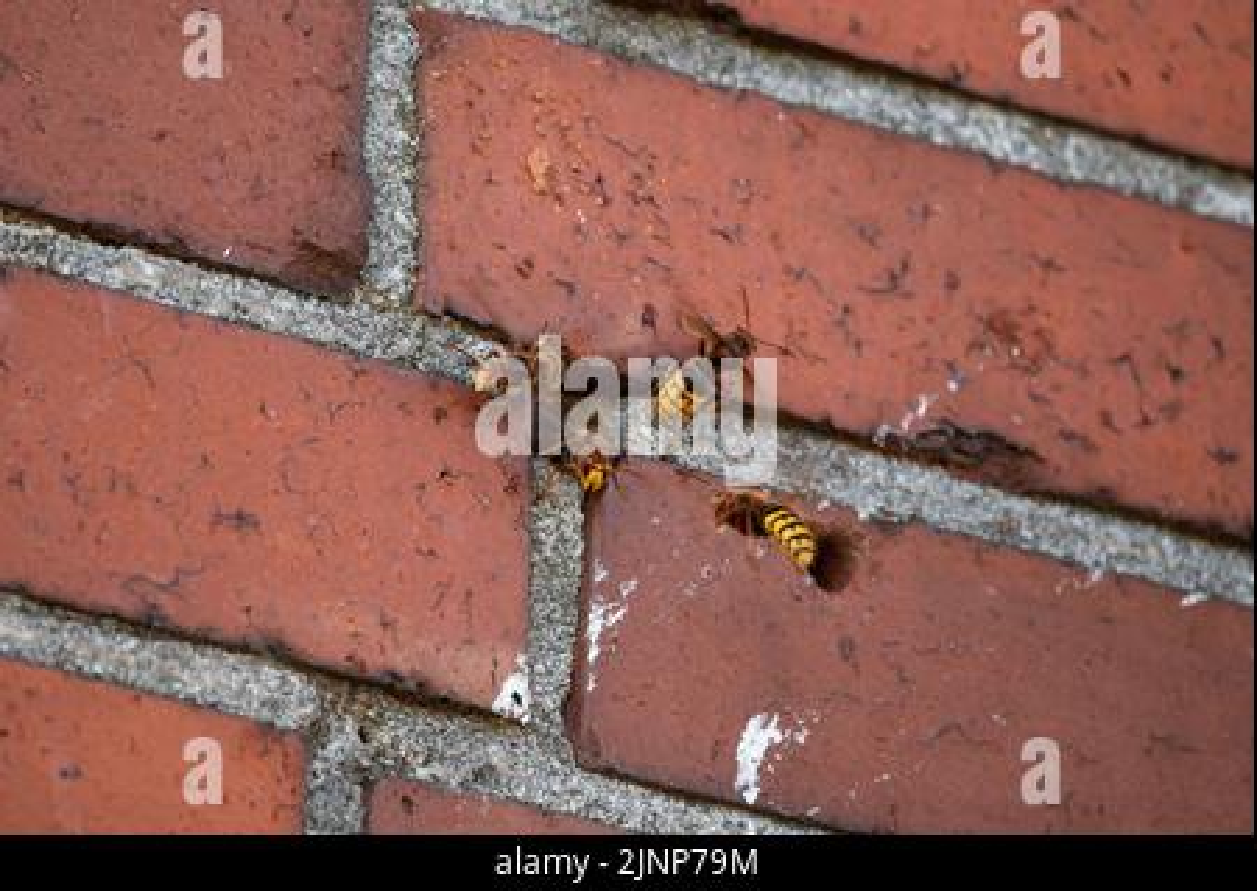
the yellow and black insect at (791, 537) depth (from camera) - 682mm
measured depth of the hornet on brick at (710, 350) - 686mm
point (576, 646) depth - 685mm
